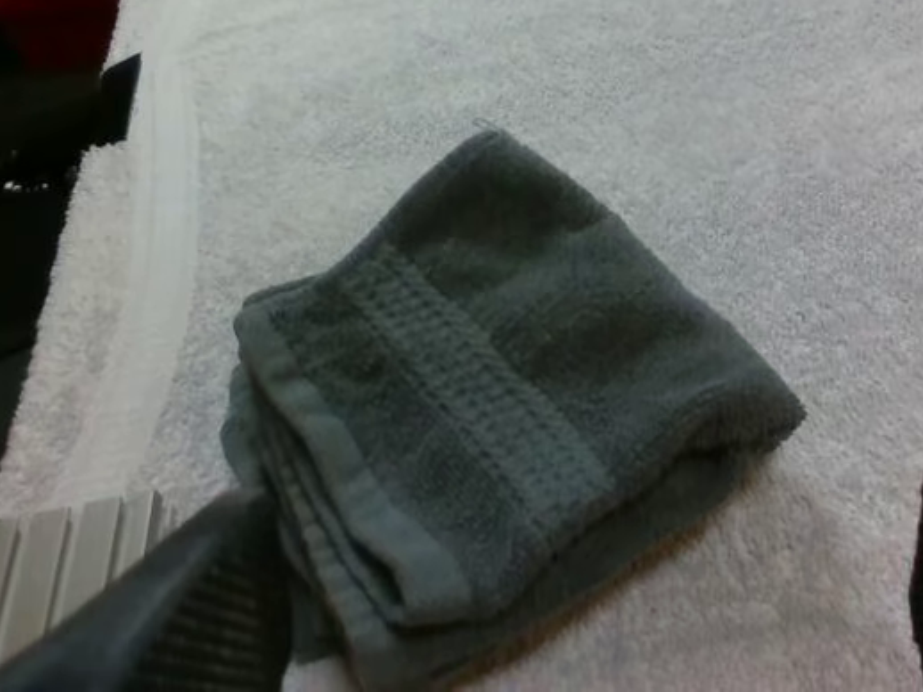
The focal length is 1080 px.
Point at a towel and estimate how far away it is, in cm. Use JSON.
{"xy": [481, 411], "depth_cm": 31.7}
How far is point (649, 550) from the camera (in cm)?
33.6
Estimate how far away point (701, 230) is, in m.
0.419
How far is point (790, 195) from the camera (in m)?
0.422
